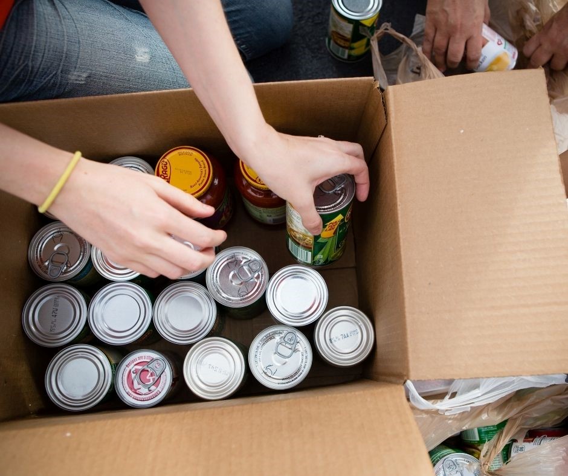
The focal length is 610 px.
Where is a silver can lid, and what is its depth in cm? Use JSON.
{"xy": [78, 377], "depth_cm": 65.9}
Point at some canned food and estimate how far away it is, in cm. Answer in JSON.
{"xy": [332, 220], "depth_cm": 62.8}
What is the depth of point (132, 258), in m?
0.551
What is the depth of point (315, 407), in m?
0.536
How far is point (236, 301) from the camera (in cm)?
66.4
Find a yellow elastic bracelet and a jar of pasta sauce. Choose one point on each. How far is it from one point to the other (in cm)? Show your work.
Yellow elastic bracelet: at (60, 183), depth ≈ 52.7 cm
Jar of pasta sauce: at (198, 180), depth ≈ 66.7 cm
Difference across the image ≈ 10.1 cm
Depth difference = 66.7 - 52.7 = 14.0 cm
Straight-line distance = sqrt(difference across the image^2 + depth difference^2) = sqrt(10.1^2 + 14.0^2) = 17.3 cm
